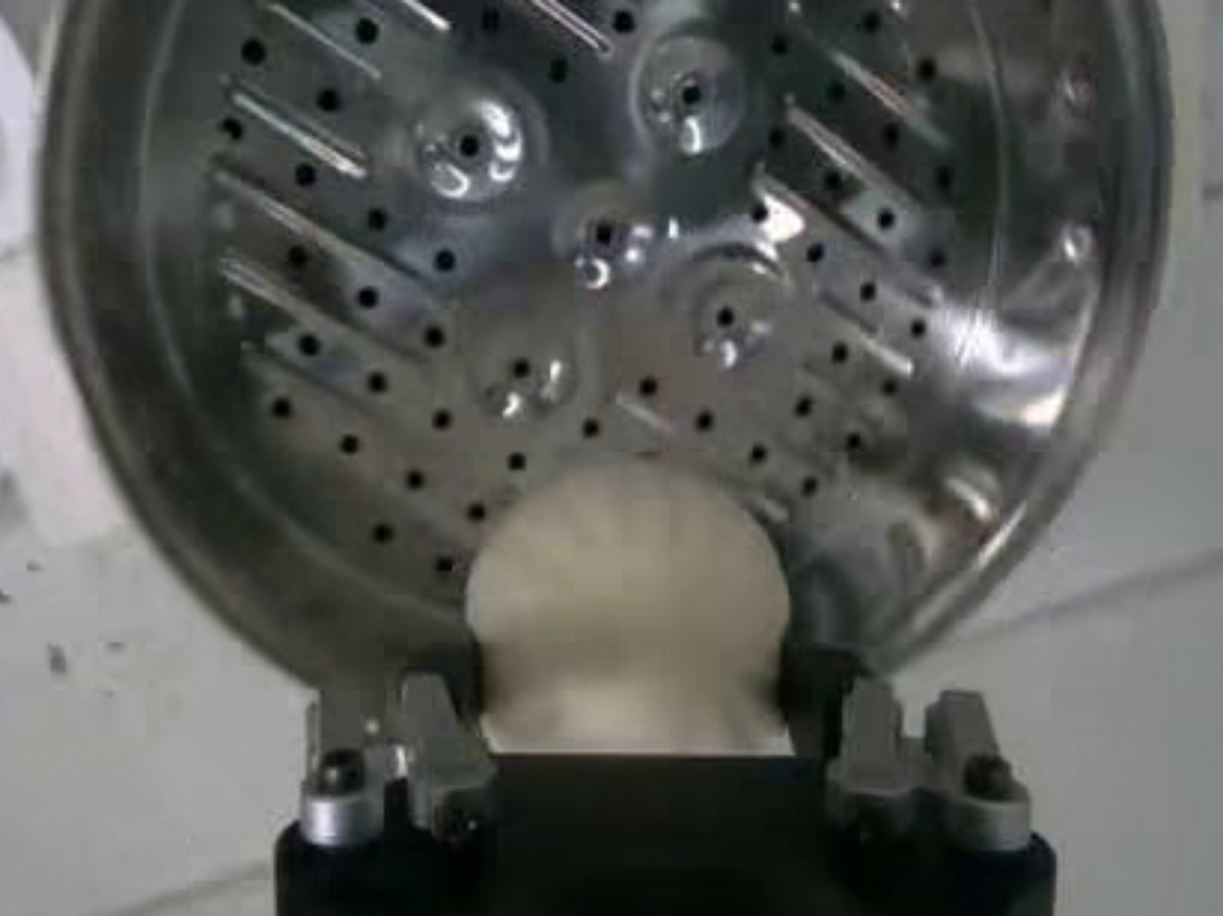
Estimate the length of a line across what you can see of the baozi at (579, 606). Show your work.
Actual size ≈ 7.8 cm
Edge pixels: (465, 606), (790, 606)
Size in the image = 790 − 465 = 325 px
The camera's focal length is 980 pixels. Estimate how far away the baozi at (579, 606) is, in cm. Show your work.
Distance = focal length × actual size / size in the image = 980 × 7.8 / 325 = 23.5 cm
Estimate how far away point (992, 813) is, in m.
0.142
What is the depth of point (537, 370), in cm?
32.4
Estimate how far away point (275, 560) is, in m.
0.286
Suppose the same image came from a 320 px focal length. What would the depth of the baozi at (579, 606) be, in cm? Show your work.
Distance = focal length × actual size / size in the image = 320 × 7.8 / 325 = 7.7 cm
